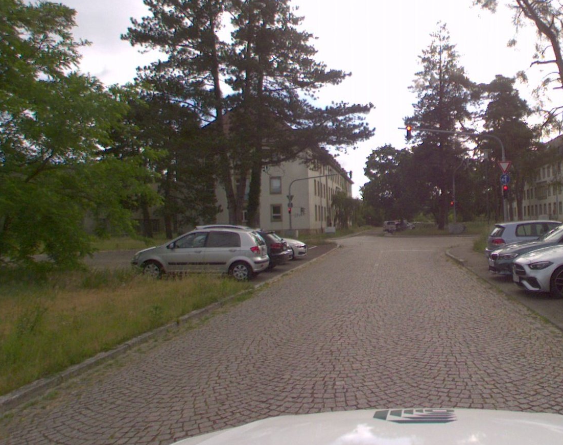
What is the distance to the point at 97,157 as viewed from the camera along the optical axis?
1714 cm

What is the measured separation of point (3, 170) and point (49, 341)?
7.69 metres

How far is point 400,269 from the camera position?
1565cm

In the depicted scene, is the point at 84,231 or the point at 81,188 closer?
the point at 84,231

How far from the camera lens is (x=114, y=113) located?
13.2 meters

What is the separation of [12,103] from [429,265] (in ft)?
40.4

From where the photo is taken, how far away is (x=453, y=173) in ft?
174

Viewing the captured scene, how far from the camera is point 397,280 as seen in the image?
12591 mm

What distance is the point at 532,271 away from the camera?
351 inches

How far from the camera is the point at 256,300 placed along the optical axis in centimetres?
1116

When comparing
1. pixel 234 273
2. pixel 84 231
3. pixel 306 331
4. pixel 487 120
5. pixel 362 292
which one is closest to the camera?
pixel 306 331

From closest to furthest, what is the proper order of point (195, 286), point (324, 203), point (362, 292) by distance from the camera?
point (362, 292), point (195, 286), point (324, 203)

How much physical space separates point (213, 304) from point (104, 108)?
560 cm

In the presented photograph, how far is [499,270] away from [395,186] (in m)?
59.0

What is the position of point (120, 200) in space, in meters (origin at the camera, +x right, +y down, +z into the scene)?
(-4.26, -0.62, 15.65)

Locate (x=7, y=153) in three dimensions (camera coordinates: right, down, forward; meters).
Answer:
(-6.60, -1.74, 14.80)

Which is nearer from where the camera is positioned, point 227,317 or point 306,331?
point 306,331

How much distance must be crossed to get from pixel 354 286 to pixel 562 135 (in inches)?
1058

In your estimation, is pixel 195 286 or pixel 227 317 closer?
pixel 227 317

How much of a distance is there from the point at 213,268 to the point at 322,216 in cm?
6106

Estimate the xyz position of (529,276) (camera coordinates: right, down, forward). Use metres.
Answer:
(4.86, 1.07, 8.87)

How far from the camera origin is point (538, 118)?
31.2 meters

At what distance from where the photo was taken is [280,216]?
6790cm
